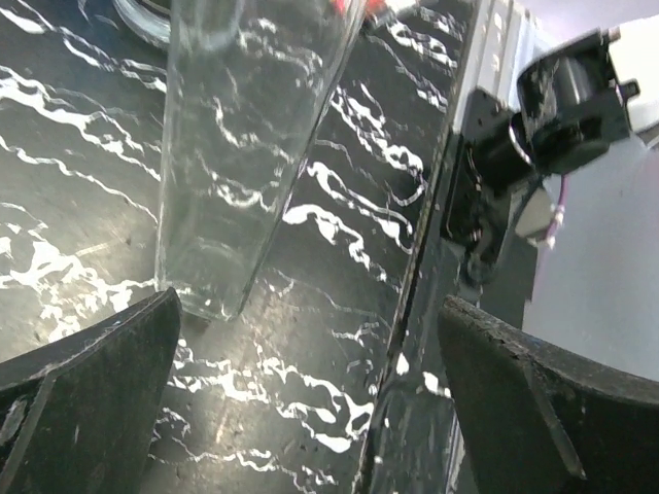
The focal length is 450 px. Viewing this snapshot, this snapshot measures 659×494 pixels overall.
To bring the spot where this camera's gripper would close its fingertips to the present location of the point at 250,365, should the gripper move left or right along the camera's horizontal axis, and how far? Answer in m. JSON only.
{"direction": "left", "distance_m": 0.045}

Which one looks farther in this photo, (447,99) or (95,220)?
(447,99)

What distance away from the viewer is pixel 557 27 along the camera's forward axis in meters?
0.613

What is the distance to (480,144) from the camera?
438 mm

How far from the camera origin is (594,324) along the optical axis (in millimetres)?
469

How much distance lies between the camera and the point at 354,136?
0.404 metres

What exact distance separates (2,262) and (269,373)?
17.5 centimetres

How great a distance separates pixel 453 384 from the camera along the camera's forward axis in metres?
0.134

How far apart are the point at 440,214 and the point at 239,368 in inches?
9.21

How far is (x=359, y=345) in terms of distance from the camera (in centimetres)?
33.8

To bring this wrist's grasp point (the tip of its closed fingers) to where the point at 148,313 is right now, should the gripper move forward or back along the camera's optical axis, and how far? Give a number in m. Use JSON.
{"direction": "back", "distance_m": 0.027}

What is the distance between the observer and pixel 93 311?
263 millimetres

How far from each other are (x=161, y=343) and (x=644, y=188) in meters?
0.677

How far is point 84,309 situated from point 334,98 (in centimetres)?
27.4

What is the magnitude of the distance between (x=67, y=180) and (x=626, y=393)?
30.8 centimetres

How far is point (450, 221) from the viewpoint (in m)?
0.415

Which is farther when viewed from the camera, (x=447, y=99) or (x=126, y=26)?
(x=447, y=99)

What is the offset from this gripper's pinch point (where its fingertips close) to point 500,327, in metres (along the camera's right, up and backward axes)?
(0.051, -0.001, 0.036)

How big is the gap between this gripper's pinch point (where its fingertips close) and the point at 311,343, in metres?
0.179

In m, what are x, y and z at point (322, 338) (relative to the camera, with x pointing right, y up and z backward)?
(-0.005, -0.067, -0.326)

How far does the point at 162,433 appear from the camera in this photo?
0.259 m

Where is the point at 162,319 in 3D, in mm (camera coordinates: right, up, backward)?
(-51, -22, -132)

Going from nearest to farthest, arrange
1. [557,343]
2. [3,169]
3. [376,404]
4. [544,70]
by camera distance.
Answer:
1. [3,169]
2. [376,404]
3. [544,70]
4. [557,343]

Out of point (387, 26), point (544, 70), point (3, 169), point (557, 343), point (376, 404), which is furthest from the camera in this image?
point (387, 26)

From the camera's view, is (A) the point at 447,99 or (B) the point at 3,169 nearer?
(B) the point at 3,169

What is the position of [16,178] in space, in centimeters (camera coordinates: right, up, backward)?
(-19.4, 4.3, -26.7)

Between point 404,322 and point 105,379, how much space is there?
291mm
